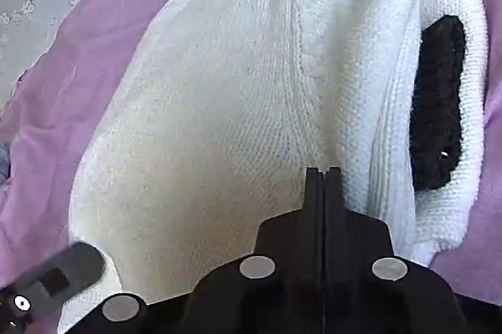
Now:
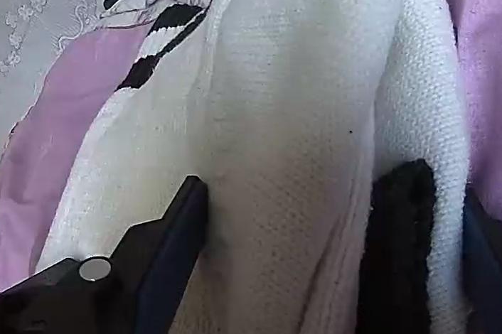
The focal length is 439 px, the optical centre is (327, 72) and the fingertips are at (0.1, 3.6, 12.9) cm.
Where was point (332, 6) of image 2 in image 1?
out of view
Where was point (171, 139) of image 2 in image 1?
[253, 13]
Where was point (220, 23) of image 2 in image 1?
out of view
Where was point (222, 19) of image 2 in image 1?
out of view
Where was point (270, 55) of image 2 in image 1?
out of view
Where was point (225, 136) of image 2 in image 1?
[314, 4]
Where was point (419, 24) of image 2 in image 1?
out of view
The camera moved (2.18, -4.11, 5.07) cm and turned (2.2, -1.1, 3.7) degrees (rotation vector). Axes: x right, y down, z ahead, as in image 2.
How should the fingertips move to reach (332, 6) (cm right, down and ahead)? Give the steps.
Same point in image 1: out of view, so can't triangulate
Estimated depth: about 11.2 cm
Right of the camera = (x - centre x) * depth / focal length = (332 - 327) * 11.2 / 439 = 0.1 cm
Down from the camera = (y - centre y) * depth / focal length = (6 - 72) * 11.2 / 439 = -1.7 cm
Offset = (right, down, depth) - fingertips = (0.1, -1.7, 11.2) - (0.1, 3.6, 12.9) = (0.0, -5.3, -1.7) cm
Would the fingertips close on that exact spot? no
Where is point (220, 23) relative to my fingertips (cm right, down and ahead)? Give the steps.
Same point in image 1: out of view, so can't triangulate
Estimated depth: about 13.9 cm
Right of the camera = (x - centre x) * depth / focal length = (220 - 327) * 13.9 / 439 = -3.4 cm
Down from the camera = (y - centre y) * depth / focal length = (23 - 72) * 13.9 / 439 = -1.6 cm
Offset = (right, down, depth) - fingertips = (-3.4, -1.6, 13.9) - (0.1, 3.6, 12.9) = (-3.5, -5.2, 1.0) cm
Would the fingertips close on that exact spot? no
